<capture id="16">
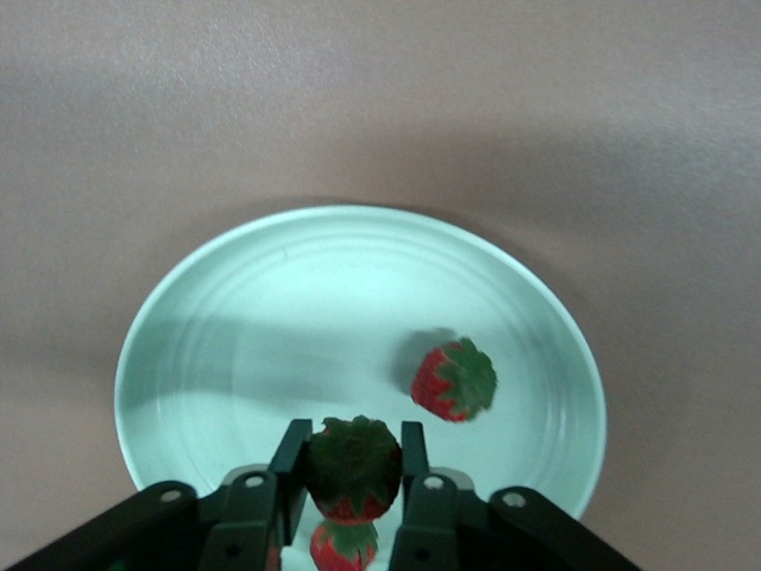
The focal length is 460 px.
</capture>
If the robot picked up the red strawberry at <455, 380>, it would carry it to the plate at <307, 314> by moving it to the left in the frame.
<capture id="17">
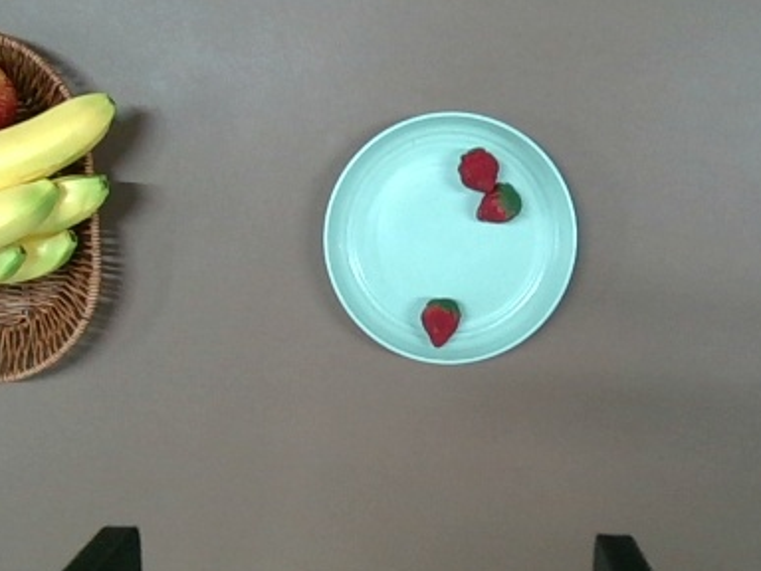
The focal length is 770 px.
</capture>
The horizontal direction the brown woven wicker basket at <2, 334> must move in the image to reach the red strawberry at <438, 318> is right.
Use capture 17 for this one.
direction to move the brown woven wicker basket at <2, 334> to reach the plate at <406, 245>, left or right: right
